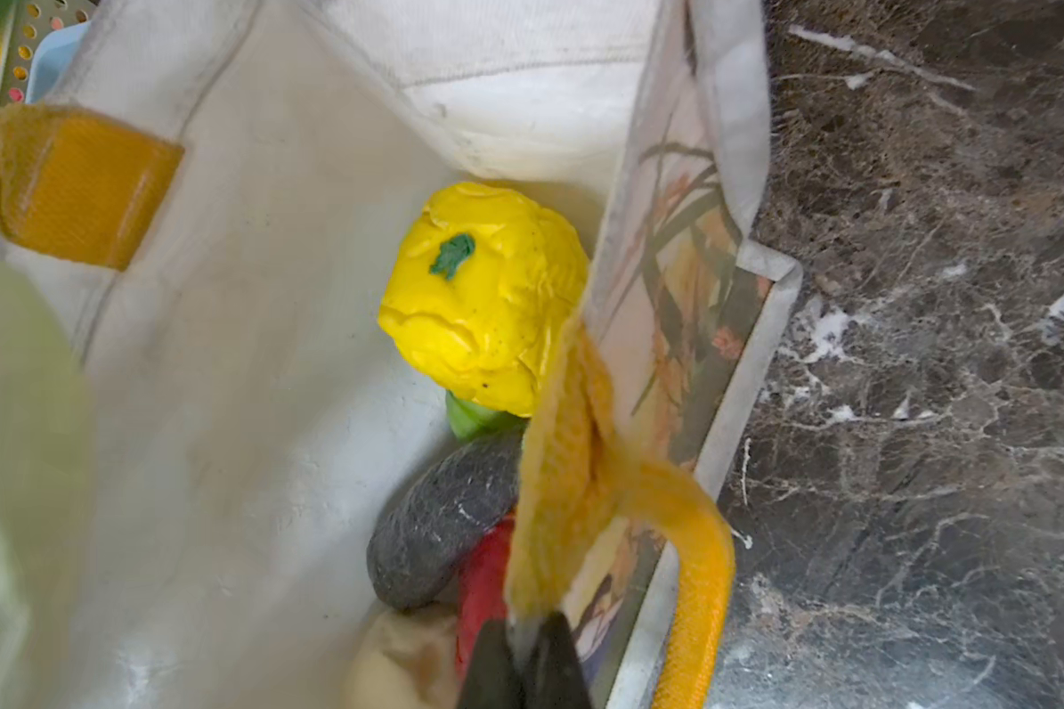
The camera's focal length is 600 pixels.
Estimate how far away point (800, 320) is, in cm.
27.7
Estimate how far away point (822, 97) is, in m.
0.29
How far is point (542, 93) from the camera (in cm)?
12.7
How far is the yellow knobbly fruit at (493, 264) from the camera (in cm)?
16.7
